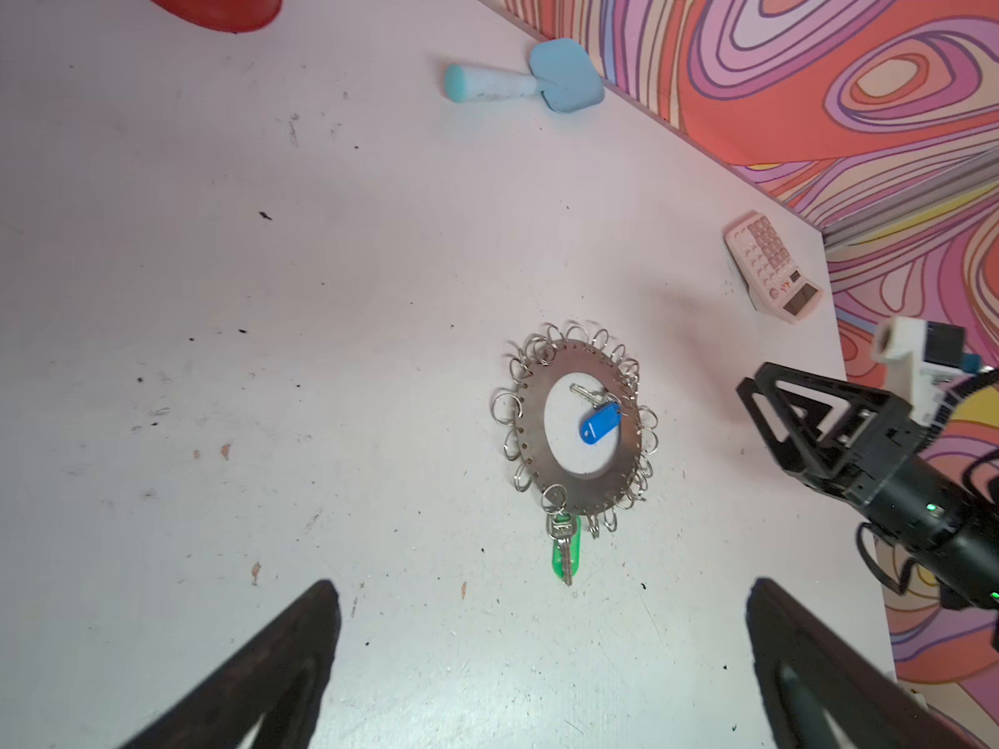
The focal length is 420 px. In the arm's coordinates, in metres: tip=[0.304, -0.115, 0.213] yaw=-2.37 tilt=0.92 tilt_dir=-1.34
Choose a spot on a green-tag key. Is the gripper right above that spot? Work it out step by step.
Green-tag key: at (565, 551)
Spot straight below the gripper: (353, 543)
Offset right in the picture ≈ 0.159 m
Offset up in the picture ≈ -0.014 m
Picture right, in the arm's axes = (cos(yaw), sin(yaw)) = (cos(-2.37), sin(-2.37)) = (-0.717, -0.697)
Picture up, in the arm's axes = (-sin(yaw), cos(yaw)) = (0.697, -0.717)
Move = offset right · picture right + offset up · picture up = 0.159 · (-0.717, -0.697) + (-0.014) · (0.697, -0.717) = (-0.124, -0.101) m
Target = tip + move = (0.304, -0.115) + (-0.124, -0.101) = (0.180, -0.216) m
Distance to move = √((-0.124)² + (-0.101)²) = 0.160 m
Lined up (within 0.02 m)? 0.160 ≥ 0.02, so no
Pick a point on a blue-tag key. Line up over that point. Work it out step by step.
Blue-tag key: at (600, 422)
Spot straight below the gripper: (353, 543)
Offset right in the picture ≈ 0.193 m
Offset up in the picture ≈ 0.085 m
Picture right, in the arm's axes = (cos(yaw), sin(yaw)) = (cos(-2.37), sin(-2.37)) = (-0.717, -0.697)
Picture up, in the arm's axes = (-sin(yaw), cos(yaw)) = (0.697, -0.717)
Move = offset right · picture right + offset up · picture up = 0.193 · (-0.717, -0.697) + 0.085 · (0.697, -0.717) = (-0.079, -0.195) m
Target = tip + move = (0.304, -0.115) + (-0.079, -0.195) = (0.225, -0.310) m
Distance to move = √((-0.079)² + (-0.195)²) = 0.210 m
Lined up before the move (within 0.02 m)? 0.210 ≥ 0.02, so no
